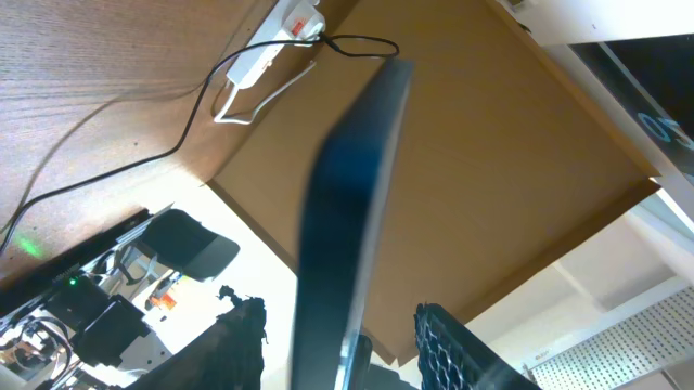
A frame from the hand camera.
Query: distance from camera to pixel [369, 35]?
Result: 83.1 centimeters
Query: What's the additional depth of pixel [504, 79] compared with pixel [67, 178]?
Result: 45.9 centimeters
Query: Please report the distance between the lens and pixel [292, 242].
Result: 103.3 centimeters
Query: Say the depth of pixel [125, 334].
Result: 50.5 centimeters
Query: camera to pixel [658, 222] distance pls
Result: 136.3 centimeters
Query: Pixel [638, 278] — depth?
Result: 188.1 centimeters
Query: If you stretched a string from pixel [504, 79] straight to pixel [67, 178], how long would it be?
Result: 83.8 centimeters
